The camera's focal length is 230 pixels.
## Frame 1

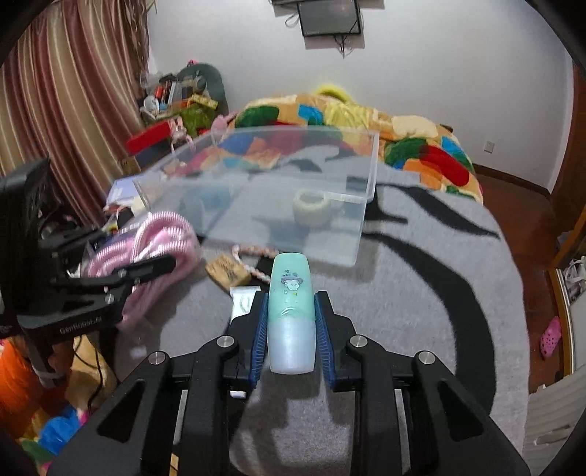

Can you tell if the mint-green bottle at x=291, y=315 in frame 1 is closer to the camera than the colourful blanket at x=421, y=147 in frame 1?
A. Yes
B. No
A. Yes
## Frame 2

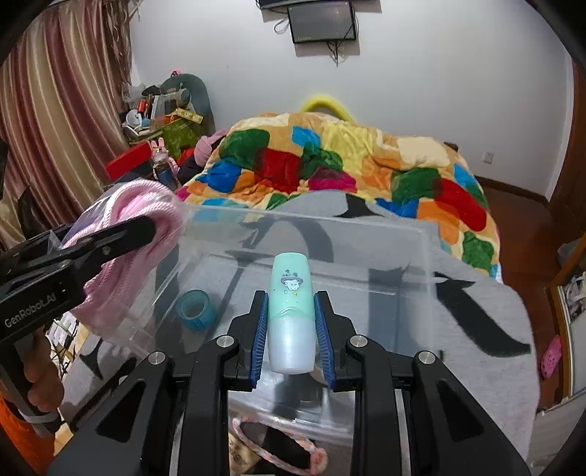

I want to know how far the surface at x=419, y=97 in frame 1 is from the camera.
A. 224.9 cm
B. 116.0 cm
B. 116.0 cm
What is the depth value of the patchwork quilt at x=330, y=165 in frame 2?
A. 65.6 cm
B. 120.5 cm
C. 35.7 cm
A. 65.6 cm
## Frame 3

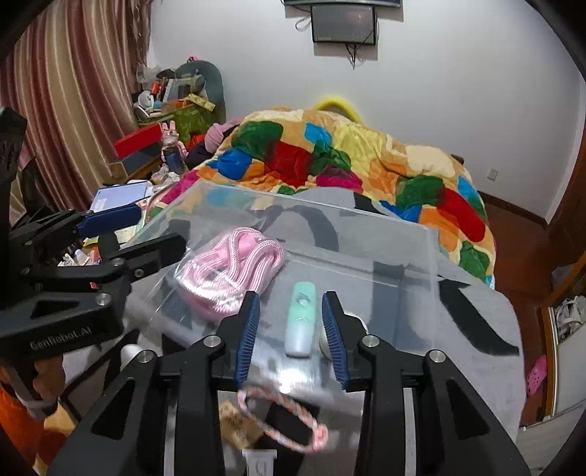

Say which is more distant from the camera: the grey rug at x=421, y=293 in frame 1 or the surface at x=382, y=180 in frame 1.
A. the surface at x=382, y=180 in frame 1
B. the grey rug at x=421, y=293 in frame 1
A. the surface at x=382, y=180 in frame 1
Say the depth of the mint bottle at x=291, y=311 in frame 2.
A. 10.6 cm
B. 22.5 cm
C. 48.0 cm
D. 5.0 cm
A. 10.6 cm
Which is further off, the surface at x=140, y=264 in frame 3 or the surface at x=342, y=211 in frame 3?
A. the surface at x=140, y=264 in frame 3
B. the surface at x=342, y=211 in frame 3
B. the surface at x=342, y=211 in frame 3
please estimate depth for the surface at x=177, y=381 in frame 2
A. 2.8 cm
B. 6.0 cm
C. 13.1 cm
B. 6.0 cm
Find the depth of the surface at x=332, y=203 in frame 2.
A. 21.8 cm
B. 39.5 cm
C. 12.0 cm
B. 39.5 cm
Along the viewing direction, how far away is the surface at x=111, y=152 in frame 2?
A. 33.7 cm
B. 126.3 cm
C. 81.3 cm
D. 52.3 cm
B. 126.3 cm
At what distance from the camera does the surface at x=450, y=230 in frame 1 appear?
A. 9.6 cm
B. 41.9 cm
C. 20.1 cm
C. 20.1 cm
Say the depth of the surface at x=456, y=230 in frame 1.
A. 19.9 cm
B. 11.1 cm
A. 19.9 cm
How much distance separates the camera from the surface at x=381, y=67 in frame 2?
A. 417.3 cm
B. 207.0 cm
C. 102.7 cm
C. 102.7 cm
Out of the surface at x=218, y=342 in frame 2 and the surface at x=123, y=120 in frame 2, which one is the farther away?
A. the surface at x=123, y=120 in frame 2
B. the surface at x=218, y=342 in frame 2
A. the surface at x=123, y=120 in frame 2
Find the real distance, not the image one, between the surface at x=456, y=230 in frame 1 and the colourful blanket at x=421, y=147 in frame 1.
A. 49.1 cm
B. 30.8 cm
A. 49.1 cm
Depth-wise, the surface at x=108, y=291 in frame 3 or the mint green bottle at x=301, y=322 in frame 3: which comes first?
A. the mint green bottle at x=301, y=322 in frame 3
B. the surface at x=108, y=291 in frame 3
B. the surface at x=108, y=291 in frame 3
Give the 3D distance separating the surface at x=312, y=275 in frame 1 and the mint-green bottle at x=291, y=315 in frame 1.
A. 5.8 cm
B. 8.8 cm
B. 8.8 cm
